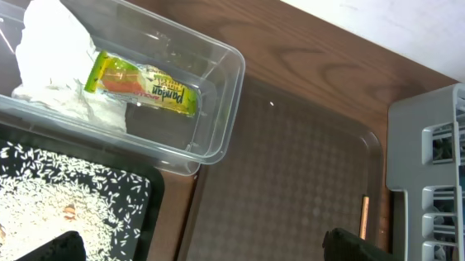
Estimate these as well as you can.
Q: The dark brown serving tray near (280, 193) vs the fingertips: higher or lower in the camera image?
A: higher
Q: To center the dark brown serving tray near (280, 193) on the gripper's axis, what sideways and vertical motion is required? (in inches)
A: right: 4.5in, down: 6.2in
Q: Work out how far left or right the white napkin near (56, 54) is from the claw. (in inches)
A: left: 6.5in
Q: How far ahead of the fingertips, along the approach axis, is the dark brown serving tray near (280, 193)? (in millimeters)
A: 253mm
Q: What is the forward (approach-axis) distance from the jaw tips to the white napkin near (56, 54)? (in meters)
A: 0.245m
